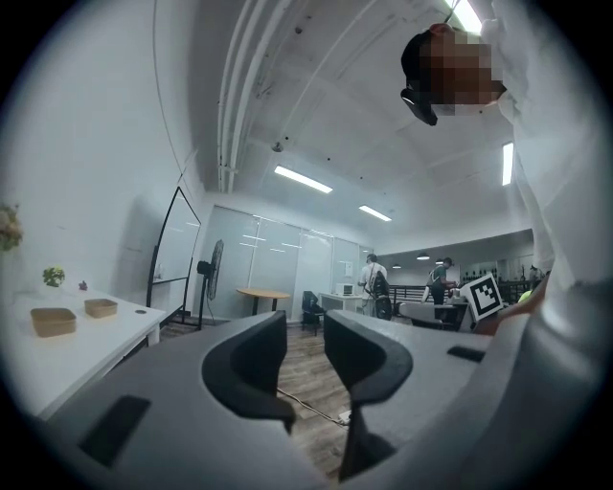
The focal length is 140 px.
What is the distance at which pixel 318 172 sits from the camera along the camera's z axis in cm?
351.3

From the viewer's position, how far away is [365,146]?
262.1 cm

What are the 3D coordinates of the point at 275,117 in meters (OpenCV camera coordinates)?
(-0.566, -2.297, 2.100)

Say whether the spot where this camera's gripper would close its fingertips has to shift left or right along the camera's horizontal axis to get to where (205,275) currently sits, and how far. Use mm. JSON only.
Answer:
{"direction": "left", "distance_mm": 1257}

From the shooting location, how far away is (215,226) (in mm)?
2769

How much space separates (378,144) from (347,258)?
10.854ft

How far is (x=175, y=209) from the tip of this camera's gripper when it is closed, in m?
1.613

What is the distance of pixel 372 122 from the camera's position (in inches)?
82.06

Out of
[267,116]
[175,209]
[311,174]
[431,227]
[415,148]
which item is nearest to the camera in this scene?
[175,209]

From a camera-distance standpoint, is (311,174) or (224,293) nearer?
(224,293)

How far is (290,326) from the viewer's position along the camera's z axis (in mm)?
2919

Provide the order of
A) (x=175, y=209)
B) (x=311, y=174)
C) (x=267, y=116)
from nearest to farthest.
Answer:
1. (x=175, y=209)
2. (x=267, y=116)
3. (x=311, y=174)

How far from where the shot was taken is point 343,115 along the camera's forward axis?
2029 millimetres

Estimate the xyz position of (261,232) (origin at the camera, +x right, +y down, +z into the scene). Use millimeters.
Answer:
(-1060, -259, 3264)

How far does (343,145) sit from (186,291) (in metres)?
3.974

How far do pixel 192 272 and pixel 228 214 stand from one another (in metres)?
1.421

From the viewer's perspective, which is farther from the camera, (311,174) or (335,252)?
(335,252)

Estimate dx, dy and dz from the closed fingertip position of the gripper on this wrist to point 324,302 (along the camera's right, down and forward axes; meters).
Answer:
(0.467, 1.559, 3.585)

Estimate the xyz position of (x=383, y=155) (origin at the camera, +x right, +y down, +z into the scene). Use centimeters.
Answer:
(174.7, -199.5, 275.0)

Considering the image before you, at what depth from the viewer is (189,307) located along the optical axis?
7.392 feet

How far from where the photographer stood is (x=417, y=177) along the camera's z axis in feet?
10.341

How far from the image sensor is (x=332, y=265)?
4187 mm

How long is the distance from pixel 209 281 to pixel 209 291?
121 millimetres

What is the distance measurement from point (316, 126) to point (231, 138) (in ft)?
5.250

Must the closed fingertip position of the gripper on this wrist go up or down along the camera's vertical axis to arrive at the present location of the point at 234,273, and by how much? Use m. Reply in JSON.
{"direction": "down", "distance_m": 0.585}

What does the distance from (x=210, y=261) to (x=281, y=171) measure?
225.2 centimetres
